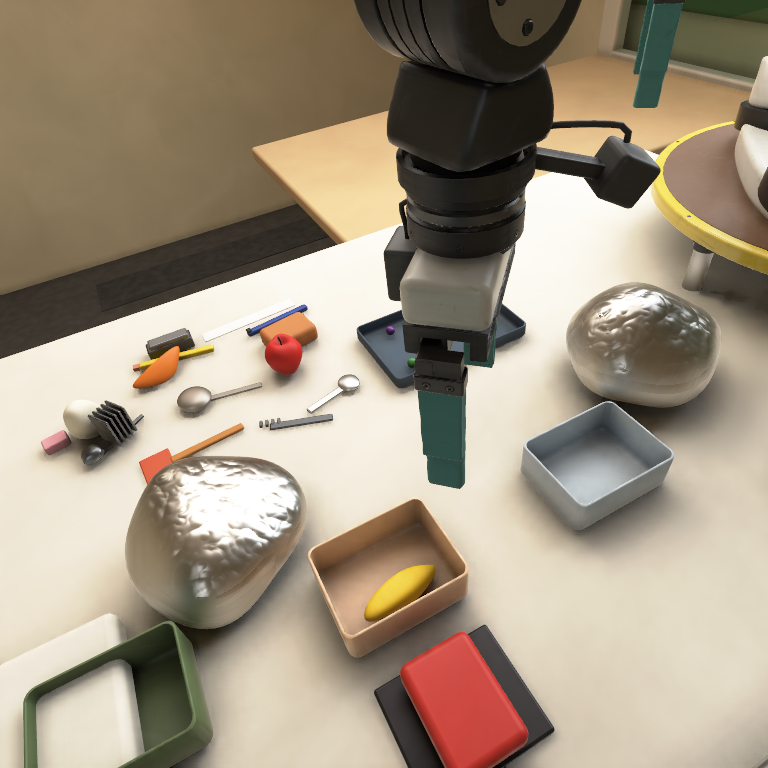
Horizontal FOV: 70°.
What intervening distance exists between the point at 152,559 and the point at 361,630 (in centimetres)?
21.0

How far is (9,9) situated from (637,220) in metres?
2.374

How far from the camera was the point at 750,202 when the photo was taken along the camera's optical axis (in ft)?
2.639

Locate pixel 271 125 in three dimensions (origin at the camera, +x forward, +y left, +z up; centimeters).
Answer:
(268.4, 55.6, 127.6)

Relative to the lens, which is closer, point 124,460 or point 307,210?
point 124,460

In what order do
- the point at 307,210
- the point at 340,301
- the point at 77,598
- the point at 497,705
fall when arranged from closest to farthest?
the point at 497,705, the point at 77,598, the point at 340,301, the point at 307,210

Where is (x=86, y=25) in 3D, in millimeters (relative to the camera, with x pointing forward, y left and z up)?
(2143, 1173, 1413)

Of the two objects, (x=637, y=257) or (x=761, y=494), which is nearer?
(x=761, y=494)

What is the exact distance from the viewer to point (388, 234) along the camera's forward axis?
1.072 m

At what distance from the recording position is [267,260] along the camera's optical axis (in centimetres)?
257.7

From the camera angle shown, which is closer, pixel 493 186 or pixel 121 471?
pixel 493 186

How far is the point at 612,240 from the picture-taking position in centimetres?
98.1

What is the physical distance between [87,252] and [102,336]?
205.5 cm

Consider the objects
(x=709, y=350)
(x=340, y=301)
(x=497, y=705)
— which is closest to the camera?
(x=497, y=705)

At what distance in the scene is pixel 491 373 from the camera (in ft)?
2.502

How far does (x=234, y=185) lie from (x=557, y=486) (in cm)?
264.8

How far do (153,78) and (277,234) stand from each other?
2.716ft

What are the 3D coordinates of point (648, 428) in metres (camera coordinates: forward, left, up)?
(0.667, -0.325, -0.055)

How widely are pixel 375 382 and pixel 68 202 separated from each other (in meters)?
2.369

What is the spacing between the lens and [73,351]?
89.0 centimetres

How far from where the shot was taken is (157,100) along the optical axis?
2401mm

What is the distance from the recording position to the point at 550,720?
456 millimetres

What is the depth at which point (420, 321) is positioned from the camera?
0.287 m
